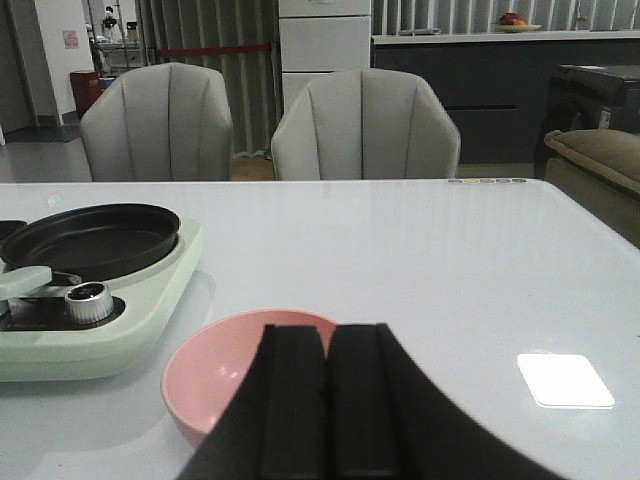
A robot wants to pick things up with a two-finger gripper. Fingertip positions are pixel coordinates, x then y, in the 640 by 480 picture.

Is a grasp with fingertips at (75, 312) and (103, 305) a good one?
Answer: No

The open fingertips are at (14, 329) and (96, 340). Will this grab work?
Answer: No

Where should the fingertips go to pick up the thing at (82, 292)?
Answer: [[50, 318], [127, 300]]

